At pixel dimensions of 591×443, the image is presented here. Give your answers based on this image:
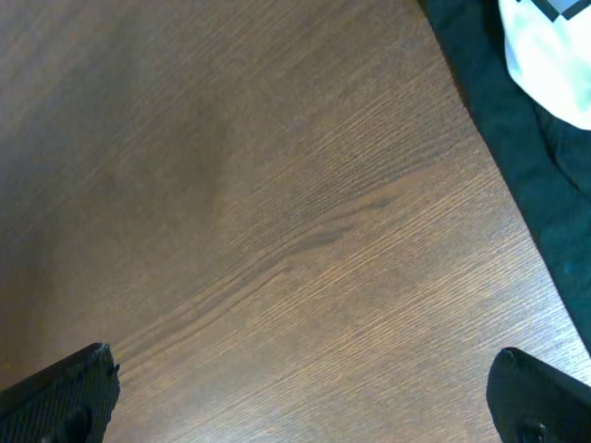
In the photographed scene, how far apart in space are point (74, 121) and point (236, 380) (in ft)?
0.942

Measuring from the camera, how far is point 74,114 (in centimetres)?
38.6

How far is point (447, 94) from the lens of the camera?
294 mm

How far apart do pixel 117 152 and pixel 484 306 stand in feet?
1.116

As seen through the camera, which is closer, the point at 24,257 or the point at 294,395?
the point at 294,395

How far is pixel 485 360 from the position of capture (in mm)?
293

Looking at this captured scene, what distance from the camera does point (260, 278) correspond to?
339 mm

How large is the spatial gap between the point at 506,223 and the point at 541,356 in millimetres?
98

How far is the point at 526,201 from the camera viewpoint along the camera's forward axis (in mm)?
280

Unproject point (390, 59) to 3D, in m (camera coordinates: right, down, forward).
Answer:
(0.073, -0.124, 0.304)

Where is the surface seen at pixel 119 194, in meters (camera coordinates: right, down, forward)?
(-0.164, -0.025, 0.375)

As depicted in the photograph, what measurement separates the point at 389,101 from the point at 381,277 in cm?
13.5

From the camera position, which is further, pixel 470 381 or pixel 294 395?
pixel 294 395

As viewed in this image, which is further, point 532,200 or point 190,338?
point 190,338

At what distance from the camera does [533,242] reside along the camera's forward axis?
282 millimetres

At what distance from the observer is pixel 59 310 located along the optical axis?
39.8 centimetres

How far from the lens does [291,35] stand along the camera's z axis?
12.78 inches
